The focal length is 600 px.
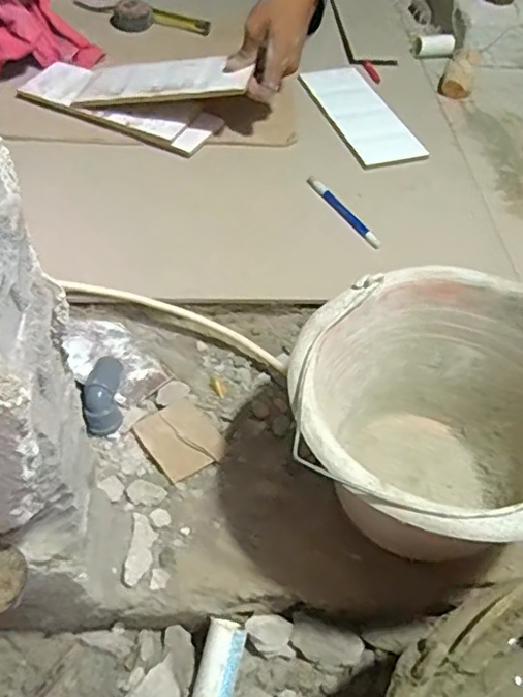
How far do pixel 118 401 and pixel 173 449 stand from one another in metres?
0.074

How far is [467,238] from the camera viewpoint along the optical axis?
742 millimetres

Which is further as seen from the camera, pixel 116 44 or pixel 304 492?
pixel 116 44

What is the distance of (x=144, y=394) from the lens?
23.70 inches

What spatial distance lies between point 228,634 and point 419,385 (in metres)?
0.291

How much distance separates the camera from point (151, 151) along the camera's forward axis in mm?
802

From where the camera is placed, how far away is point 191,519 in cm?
53.3

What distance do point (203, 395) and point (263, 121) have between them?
1.507ft

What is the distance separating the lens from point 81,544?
412 mm

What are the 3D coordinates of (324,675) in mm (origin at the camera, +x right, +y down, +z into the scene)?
(54, 286, 524)

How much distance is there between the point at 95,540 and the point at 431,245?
511mm

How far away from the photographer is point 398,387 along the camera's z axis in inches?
23.61

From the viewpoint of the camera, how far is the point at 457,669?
0.378 metres

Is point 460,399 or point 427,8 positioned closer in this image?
point 460,399

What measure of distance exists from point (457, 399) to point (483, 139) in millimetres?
482

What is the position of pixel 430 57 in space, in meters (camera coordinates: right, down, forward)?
(0.294, -0.507, 1.038)

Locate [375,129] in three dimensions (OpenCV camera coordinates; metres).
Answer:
(0.168, -0.321, 0.876)

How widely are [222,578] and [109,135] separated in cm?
59.9

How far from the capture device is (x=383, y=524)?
0.528 meters

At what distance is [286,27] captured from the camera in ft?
2.442

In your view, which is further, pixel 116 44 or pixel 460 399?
pixel 116 44

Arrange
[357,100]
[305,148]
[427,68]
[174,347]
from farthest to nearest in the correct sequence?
[427,68]
[357,100]
[305,148]
[174,347]

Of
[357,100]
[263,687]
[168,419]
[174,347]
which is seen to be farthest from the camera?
[357,100]
